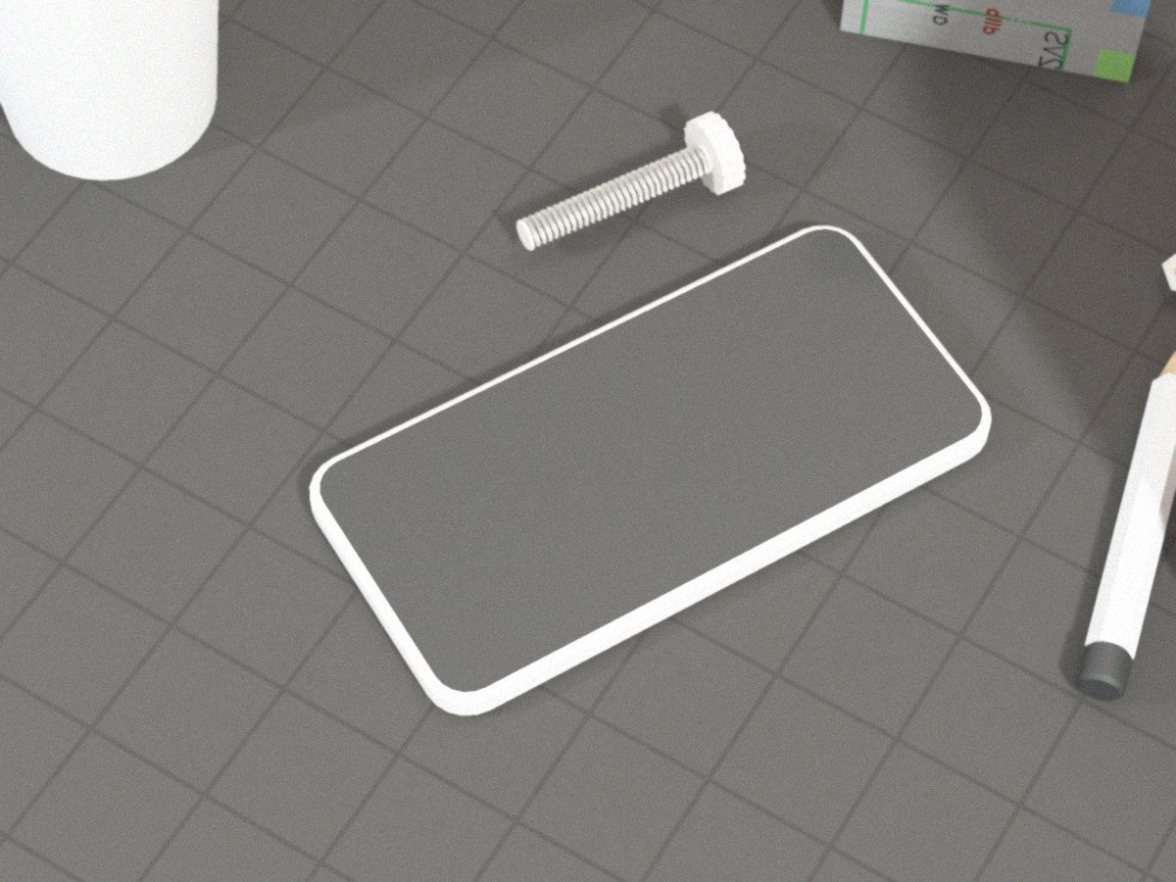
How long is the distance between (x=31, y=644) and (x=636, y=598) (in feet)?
0.437

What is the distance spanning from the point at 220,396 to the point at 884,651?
0.164m

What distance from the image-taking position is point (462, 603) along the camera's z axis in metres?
0.644

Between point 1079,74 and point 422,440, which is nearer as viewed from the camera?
point 422,440

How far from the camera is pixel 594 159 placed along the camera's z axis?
721 millimetres

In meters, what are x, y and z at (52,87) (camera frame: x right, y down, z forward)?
(-0.124, -0.082, 0.680)

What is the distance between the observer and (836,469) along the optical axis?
26.16 inches

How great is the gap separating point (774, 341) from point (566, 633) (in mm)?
91

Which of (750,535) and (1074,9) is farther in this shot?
(1074,9)

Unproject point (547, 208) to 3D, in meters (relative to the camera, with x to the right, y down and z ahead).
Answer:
(-0.010, -0.055, 0.699)

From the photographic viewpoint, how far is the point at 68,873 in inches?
24.31

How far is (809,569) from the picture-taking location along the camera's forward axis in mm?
660

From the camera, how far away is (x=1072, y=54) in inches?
28.80

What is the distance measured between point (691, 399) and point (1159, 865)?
14.8cm

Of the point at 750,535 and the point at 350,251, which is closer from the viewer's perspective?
the point at 750,535

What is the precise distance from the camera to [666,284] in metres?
0.701

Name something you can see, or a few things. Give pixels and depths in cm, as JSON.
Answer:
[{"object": "bolt", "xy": [699, 159], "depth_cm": 70.5}]

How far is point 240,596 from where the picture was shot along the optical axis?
654 millimetres
